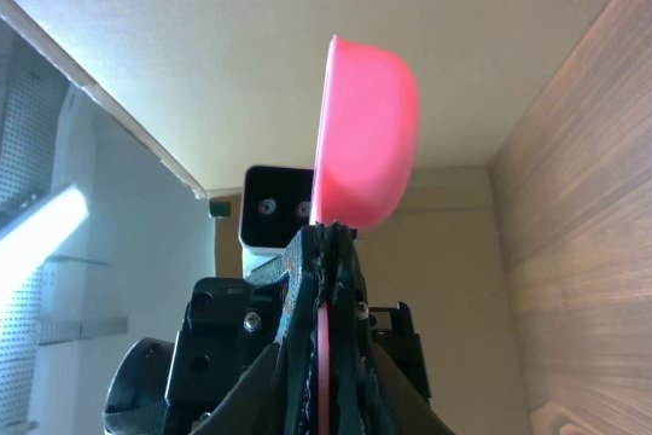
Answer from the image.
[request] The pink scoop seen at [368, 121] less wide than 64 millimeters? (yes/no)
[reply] Yes.
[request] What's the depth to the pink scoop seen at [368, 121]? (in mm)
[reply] Its depth is about 124 millimeters.
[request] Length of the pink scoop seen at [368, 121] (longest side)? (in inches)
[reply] About 2.4 inches.
